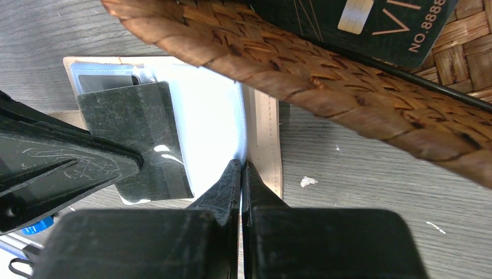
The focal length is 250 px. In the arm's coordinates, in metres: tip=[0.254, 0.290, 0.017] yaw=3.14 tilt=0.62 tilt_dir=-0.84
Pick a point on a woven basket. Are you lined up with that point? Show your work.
Woven basket: at (210, 32)
Going straight down, the gripper lands at: (246, 163)
Error right in the picture: about 0.025 m (measured in the arm's xy plane; from this camera angle, the point appears left of the landing spot)
Error up in the picture: about 0.077 m
Picture right, in the arm's axes = (cos(yaw), sin(yaw)) = (cos(3.14), sin(3.14)) = (-1.000, 0.002)
Picture up, in the arm's axes = (-sin(yaw), cos(yaw)) = (-0.002, -1.000)
Move = error right * picture right + error up * picture up = 0.025 * (-1.000, 0.002) + 0.077 * (-0.002, -1.000) = (-0.025, -0.077) m
Target = tip + move = (0.254, 0.290) + (-0.025, -0.077) = (0.229, 0.213) m
Length of the move = sqrt((-0.025)^2 + (-0.077)^2) = 0.081 m
Lined up (within 0.02 m)? 0.081 >= 0.02, so no
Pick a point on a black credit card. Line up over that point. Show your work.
Black credit card: at (386, 29)
Going straight down, the gripper lands at: (246, 163)
Error right in the picture: about 0.061 m
Error up in the picture: about 0.077 m
Picture right, in the arm's axes = (cos(yaw), sin(yaw)) = (cos(3.14), sin(3.14)) = (-1.000, 0.002)
Picture up, in the arm's axes = (-sin(yaw), cos(yaw)) = (-0.002, -1.000)
Move = error right * picture right + error up * picture up = 0.061 * (-1.000, 0.002) + 0.077 * (-0.002, -1.000) = (-0.061, -0.077) m
Target = tip + move = (0.254, 0.290) + (-0.061, -0.077) = (0.193, 0.213) m
Length of the move = sqrt((-0.061)^2 + (-0.077)^2) = 0.098 m
Lined up before the move (within 0.02 m)? 0.098 >= 0.02, so no
